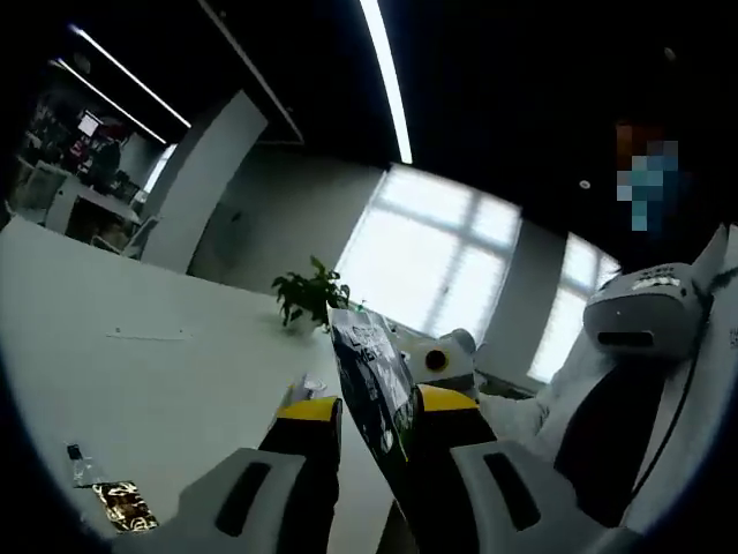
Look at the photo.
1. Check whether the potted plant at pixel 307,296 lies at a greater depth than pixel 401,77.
No
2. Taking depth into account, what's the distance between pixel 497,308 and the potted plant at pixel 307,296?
About 2.05 m
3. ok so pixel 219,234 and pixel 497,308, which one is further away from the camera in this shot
Pixel 219,234
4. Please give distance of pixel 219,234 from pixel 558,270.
About 4.59 m
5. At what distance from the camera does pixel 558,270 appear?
About 2.24 m
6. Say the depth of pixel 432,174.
About 2.79 m
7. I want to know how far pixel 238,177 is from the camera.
About 3.34 m
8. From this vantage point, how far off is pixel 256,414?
About 0.37 m
